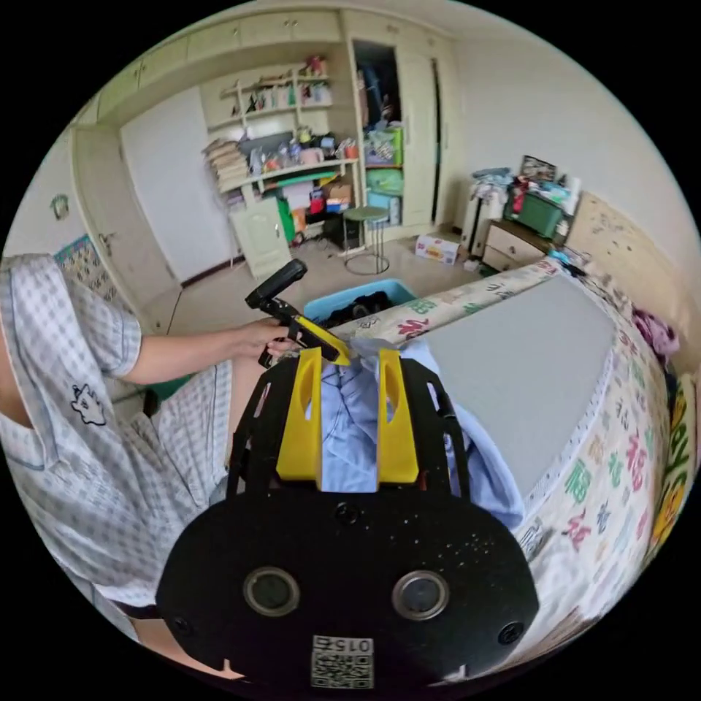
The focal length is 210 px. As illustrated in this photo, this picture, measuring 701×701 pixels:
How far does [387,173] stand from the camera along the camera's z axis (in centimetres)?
193.5
